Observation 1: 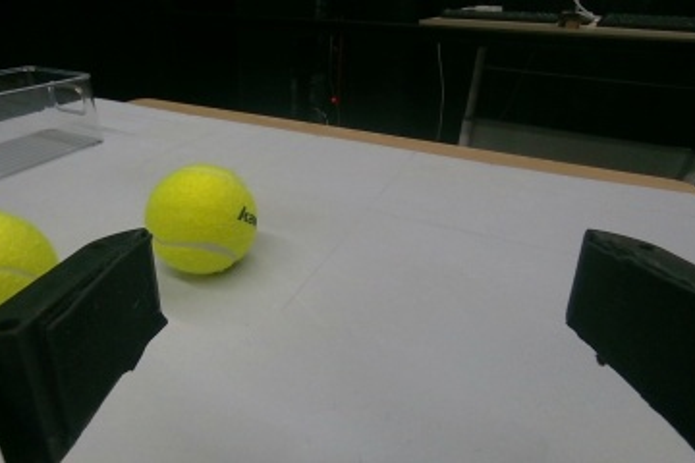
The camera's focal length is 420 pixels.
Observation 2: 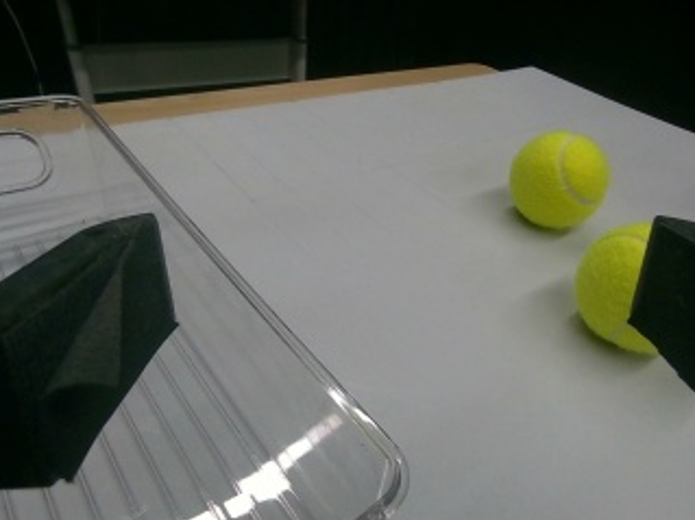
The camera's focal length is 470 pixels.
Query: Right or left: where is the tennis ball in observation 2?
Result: right
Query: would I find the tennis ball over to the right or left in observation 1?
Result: left
